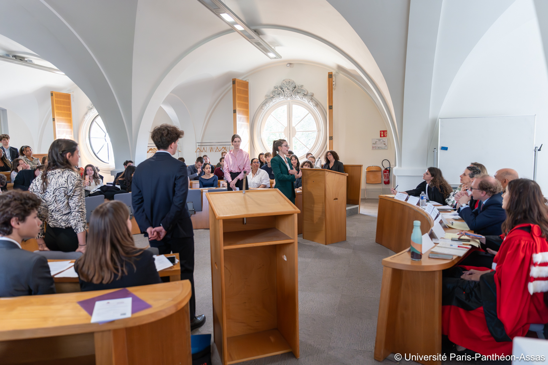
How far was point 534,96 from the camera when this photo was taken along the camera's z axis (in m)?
5.50

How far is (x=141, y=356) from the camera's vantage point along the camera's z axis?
66.9 inches

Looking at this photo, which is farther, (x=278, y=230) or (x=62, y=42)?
(x=62, y=42)

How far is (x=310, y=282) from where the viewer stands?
370 centimetres

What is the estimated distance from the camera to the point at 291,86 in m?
10.9

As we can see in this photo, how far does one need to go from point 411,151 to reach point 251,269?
4.55 meters

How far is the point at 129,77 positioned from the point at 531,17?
280 inches

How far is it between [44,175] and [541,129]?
7029mm

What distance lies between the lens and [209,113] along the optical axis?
12.0 metres

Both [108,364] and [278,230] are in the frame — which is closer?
[108,364]

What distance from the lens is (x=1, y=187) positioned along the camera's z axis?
198 inches

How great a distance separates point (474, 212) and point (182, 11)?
5912 mm

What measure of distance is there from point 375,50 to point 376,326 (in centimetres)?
434

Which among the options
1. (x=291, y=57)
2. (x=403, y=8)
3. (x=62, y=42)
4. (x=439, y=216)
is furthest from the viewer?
(x=291, y=57)

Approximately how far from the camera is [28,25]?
20.5 feet

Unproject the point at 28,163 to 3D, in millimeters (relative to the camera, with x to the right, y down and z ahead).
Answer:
(-4445, -352, 5934)

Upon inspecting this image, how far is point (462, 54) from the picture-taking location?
5.12 meters

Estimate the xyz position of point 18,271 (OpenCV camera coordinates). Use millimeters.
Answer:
(-1206, 421, 1543)

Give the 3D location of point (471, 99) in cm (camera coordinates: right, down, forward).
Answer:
(346, -146, 572)

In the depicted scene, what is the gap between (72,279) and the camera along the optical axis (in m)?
1.93

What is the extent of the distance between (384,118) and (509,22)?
4944mm

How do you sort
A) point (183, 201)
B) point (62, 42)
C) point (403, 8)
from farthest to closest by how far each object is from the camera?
point (62, 42), point (403, 8), point (183, 201)

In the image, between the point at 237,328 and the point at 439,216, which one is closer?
the point at 237,328
